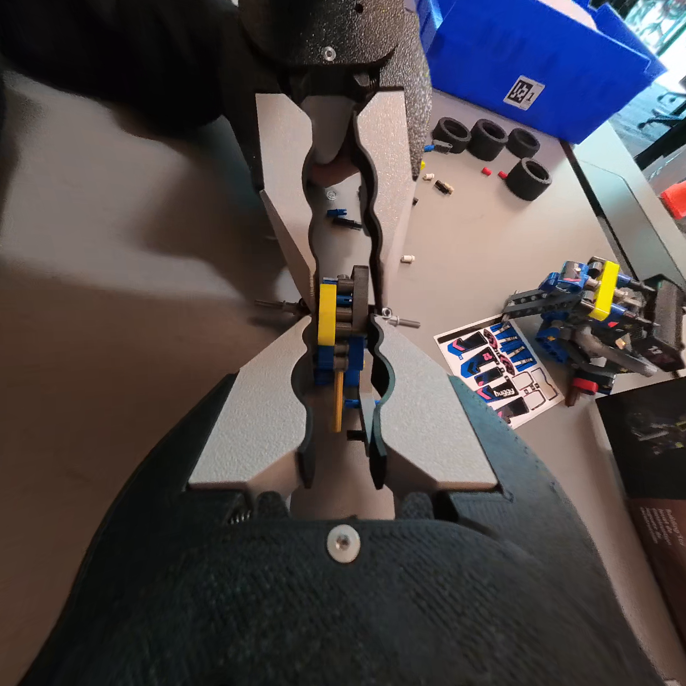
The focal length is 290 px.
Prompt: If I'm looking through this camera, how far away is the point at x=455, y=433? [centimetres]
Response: ~7.4 cm.

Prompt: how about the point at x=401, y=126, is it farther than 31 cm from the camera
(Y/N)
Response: N.

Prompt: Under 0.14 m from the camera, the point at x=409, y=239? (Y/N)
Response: N.

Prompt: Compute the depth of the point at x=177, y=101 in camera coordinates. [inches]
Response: ~8.1 in.

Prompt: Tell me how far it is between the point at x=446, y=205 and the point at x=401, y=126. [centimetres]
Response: ~16.6 cm.

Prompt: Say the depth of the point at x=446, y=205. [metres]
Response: ~0.284 m.

